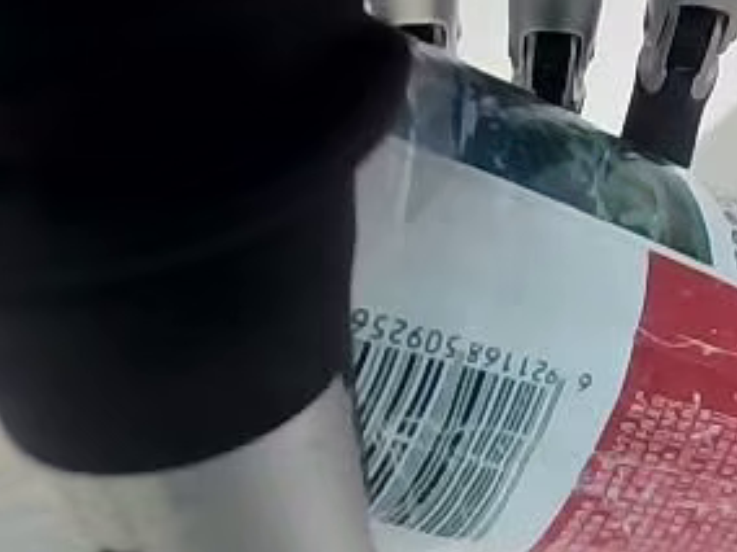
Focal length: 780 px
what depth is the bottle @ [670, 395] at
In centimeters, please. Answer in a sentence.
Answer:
From the lens, the bottle @ [670, 395] is about 9.5 centimeters away.
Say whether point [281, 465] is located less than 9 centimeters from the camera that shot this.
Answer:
yes
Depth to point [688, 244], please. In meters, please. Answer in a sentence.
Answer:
Seen from the camera, point [688, 244] lies at a depth of 0.104 meters.
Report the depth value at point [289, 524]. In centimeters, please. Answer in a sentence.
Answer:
Point [289, 524] has a depth from the camera of 6.7 centimeters.
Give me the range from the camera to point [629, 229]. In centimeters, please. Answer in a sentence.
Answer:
In this image, the depth of point [629, 229] is roughly 10.0 centimeters.
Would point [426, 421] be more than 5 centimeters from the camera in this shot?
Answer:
yes
